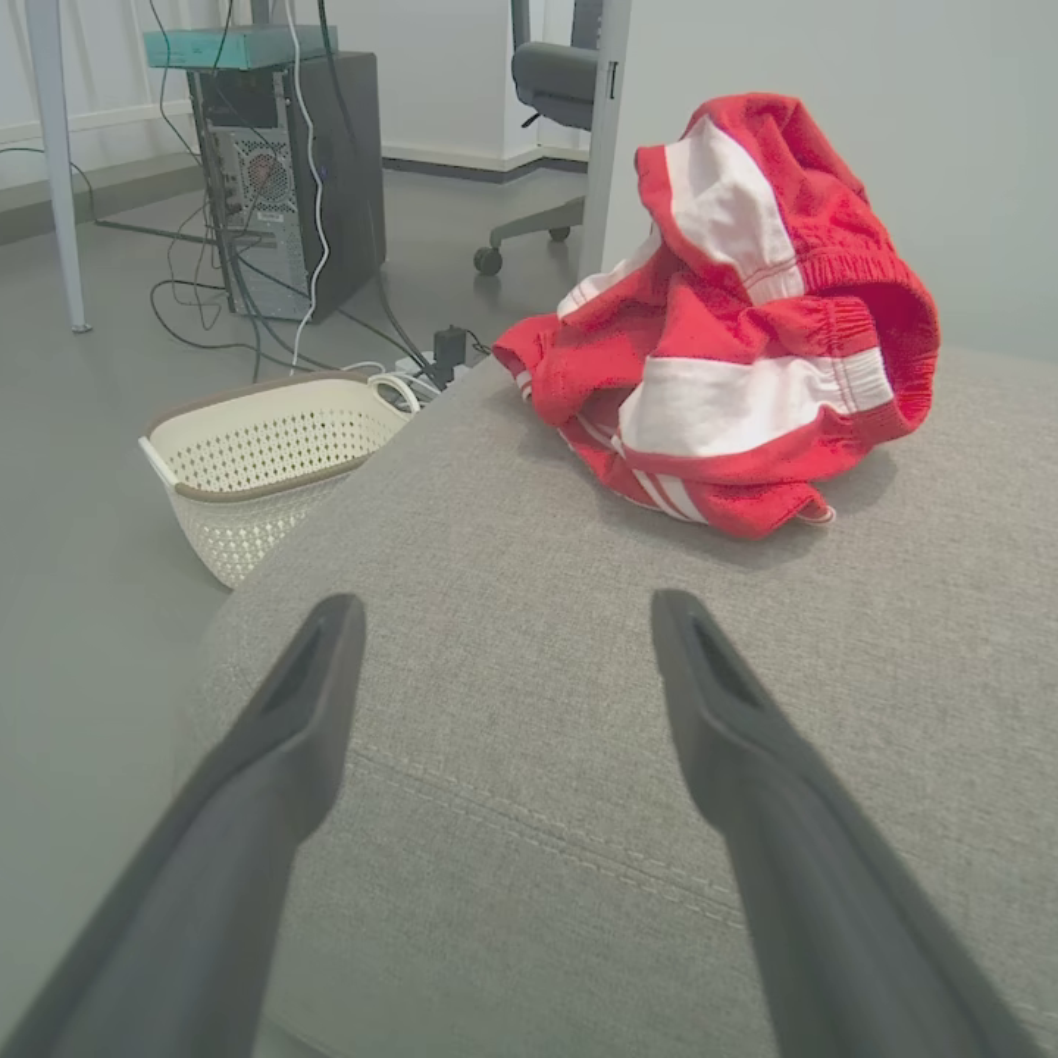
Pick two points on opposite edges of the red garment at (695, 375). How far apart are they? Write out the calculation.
Physical size ≈ 17.0 cm
Opposite edges: (601, 478), (864, 194)
Size in pixels = √((864 − 601)² + (478 − 194)²) = 387 px
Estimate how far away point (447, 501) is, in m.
0.33
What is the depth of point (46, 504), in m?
0.92
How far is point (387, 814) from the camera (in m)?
0.24
